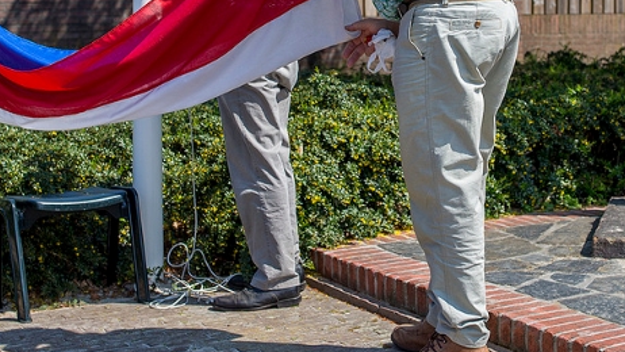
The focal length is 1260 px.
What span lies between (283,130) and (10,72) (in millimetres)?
1250

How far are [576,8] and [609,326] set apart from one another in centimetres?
1038

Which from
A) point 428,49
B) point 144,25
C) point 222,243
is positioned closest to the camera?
point 428,49

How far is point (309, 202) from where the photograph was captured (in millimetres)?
6607

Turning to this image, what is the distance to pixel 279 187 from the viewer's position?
19.3 ft

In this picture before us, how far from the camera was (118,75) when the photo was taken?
539 centimetres

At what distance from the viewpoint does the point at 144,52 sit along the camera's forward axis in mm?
5390

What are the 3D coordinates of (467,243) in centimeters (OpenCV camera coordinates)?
(56, 24, 455)

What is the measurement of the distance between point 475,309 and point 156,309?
1907mm

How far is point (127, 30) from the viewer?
5390mm

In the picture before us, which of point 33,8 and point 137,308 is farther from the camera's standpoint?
point 33,8

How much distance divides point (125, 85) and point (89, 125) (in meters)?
0.24

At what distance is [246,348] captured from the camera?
209 inches

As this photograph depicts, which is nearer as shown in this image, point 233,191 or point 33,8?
point 233,191

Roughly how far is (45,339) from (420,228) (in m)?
1.83

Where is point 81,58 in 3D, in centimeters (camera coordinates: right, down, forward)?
(-97, -49, 537)

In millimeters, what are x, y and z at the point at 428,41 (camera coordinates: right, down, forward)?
(407, -474, 4422)

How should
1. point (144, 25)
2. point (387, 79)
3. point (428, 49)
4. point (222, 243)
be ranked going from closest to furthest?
point (428, 49) → point (144, 25) → point (222, 243) → point (387, 79)

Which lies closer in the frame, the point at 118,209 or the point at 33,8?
the point at 118,209

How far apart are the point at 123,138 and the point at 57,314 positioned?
1.23 metres

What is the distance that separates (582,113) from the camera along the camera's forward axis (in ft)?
26.1

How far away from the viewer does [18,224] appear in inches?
227

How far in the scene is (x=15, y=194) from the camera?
6.33 metres
